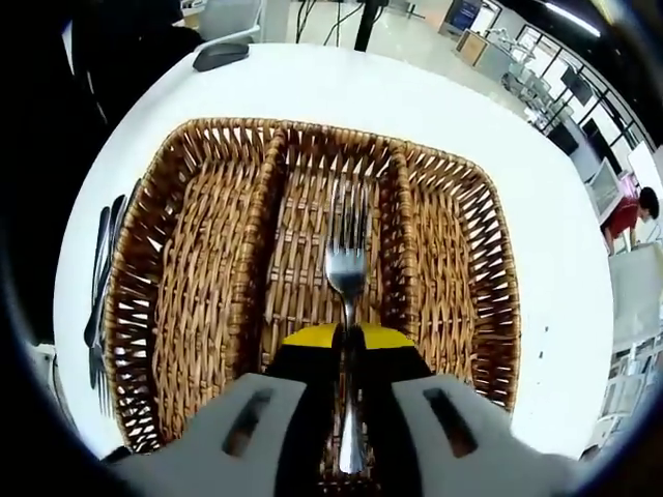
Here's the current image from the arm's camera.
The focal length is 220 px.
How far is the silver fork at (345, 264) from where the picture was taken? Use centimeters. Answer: 13.7 centimeters
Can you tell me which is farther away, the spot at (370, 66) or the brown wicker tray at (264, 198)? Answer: The spot at (370, 66)
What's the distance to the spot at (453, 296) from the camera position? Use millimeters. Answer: 147 millimeters
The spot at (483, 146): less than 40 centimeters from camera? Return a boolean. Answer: True
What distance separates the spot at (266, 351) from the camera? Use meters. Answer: 0.116 meters
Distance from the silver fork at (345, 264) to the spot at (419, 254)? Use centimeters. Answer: 5.8 centimeters
